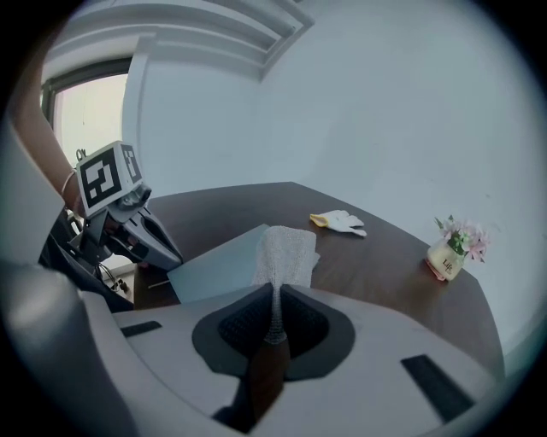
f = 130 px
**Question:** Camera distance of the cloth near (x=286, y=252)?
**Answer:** 12.7 centimetres

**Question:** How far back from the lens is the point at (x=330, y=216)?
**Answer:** 43.7 centimetres

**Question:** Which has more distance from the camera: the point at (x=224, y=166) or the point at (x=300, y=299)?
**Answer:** the point at (x=224, y=166)

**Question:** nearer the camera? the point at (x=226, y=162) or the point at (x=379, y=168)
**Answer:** the point at (x=379, y=168)

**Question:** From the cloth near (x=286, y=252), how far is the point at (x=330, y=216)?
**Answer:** 36.1 centimetres

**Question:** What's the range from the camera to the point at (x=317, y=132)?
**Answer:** 66.5 centimetres

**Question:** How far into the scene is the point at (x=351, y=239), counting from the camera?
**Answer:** 33.5 centimetres

